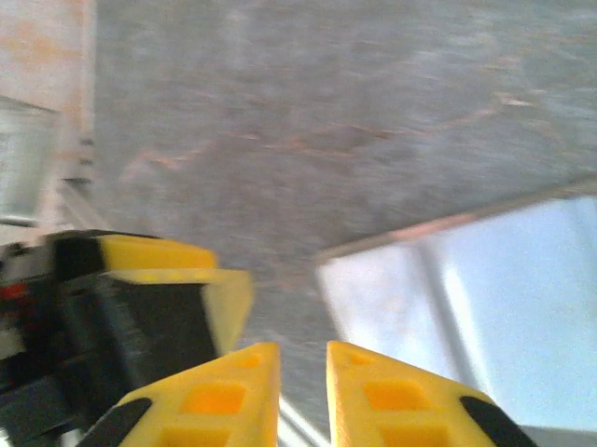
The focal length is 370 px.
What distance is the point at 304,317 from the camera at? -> ~25.8 cm
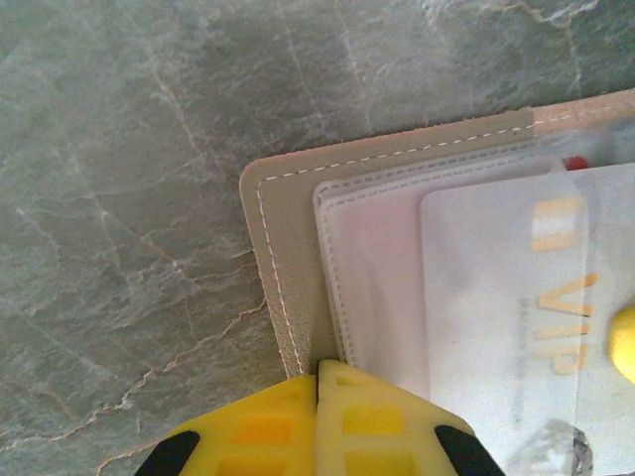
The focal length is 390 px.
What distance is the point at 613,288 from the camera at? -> ~8.7 cm
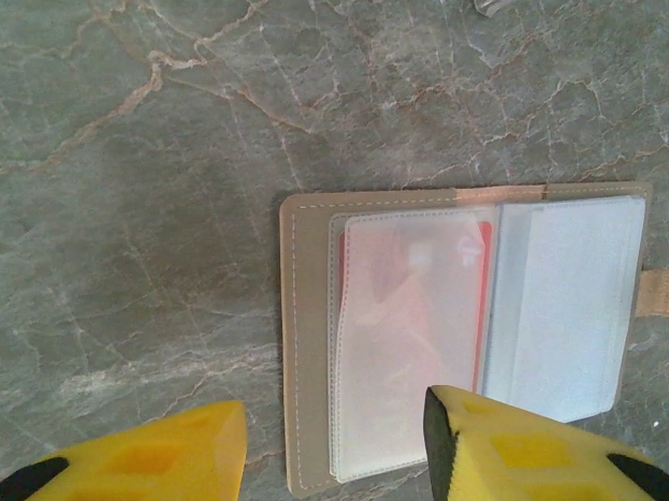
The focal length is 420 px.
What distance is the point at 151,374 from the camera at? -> ~12.5 cm
